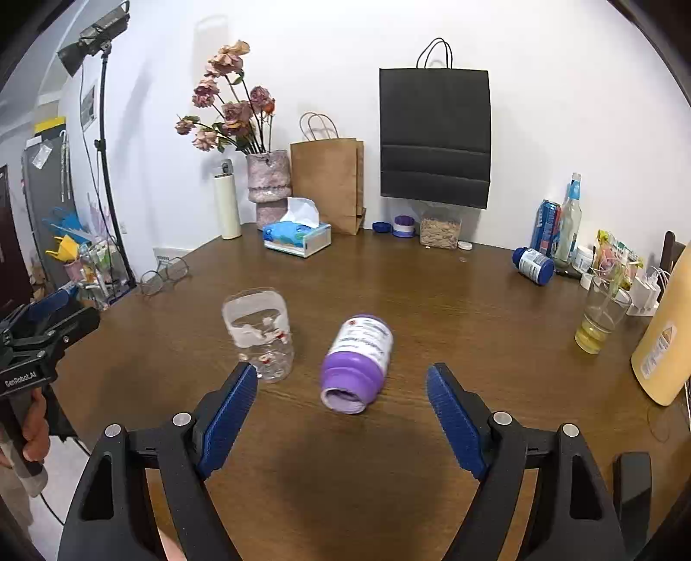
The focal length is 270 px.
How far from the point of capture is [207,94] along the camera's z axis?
473mm

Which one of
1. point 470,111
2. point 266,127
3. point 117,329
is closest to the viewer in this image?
point 117,329

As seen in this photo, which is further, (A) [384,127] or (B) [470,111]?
(A) [384,127]

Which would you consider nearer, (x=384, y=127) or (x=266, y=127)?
(x=384, y=127)

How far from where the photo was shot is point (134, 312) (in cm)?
41.1

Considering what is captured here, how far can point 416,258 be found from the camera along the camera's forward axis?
581mm

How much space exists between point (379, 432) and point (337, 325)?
7.09 inches

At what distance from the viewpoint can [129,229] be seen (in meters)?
1.225

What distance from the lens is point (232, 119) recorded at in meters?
0.526

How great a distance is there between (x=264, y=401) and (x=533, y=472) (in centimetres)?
29.9

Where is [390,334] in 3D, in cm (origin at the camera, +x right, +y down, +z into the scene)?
(5.5, 4.7, 28.8)

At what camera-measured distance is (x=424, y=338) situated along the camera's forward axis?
35.4 cm

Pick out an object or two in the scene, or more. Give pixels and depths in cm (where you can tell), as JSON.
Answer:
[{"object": "purple bottle", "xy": [356, 363], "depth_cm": 23.9}, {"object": "drinking glass", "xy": [600, 319]}]

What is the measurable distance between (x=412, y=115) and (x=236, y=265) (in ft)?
1.731

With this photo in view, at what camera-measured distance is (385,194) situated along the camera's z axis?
0.604 meters

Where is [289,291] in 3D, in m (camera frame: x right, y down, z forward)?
(-0.092, -0.002, 0.469)

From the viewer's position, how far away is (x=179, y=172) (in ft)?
2.984

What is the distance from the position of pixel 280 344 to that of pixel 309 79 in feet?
2.474
